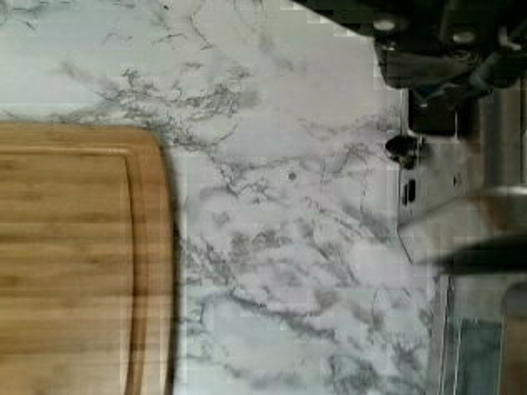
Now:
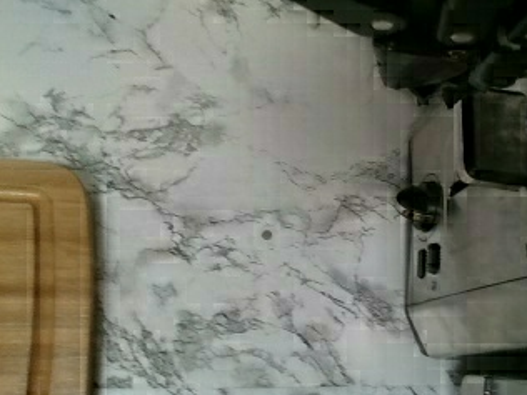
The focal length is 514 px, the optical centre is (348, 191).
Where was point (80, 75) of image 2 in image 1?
[148, 58]
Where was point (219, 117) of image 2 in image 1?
[252, 85]
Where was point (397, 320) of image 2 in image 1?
[394, 239]
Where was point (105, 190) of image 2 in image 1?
[173, 145]
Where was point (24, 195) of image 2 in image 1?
[117, 151]
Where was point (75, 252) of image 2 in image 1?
[157, 191]
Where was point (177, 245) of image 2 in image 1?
[227, 185]
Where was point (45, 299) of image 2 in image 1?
[139, 223]
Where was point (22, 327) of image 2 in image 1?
[126, 243]
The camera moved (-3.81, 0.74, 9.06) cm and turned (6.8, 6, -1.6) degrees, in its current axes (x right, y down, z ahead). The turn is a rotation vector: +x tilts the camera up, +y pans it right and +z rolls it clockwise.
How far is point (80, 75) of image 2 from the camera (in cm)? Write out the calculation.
In image 1: (148, 58)
Lens distortion: small
Corrected for the turn = (148, 58) rotated by (-6.8, -6, 1.6) degrees = (92, 110)
Disparity in y = 110 − 75 = 35 px
Pixels from centre = 110 − 191 = -81 px
Depth = (focal length × move down − pixels from centre × move ahead) ÷ disparity = (514 × 0.74 − (-81) × 9.06) ÷ 35 = (380.36 − (-733.86)) ÷ 35 = 1114.22 ÷ 35 = 31.8 cm
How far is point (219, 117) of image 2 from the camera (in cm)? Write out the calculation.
In image 1: (252, 85)
Lens distortion: small
Corrected for the turn = (252, 85) rotated by (-6.8, -6, 1.6) degrees = (199, 142)
Disparity in y = 142 − 117 = 25 px
Pixels from centre = 142 − 191 = -49 px
Depth = (focal length × move down − pixels from centre × move ahead) ÷ disparity = (514 × 0.74 − (-49) × 9.06) ÷ 25 = (380.36 − (-443.94)) ÷ 25 = 824.3 ÷ 25 = 33.0 cm
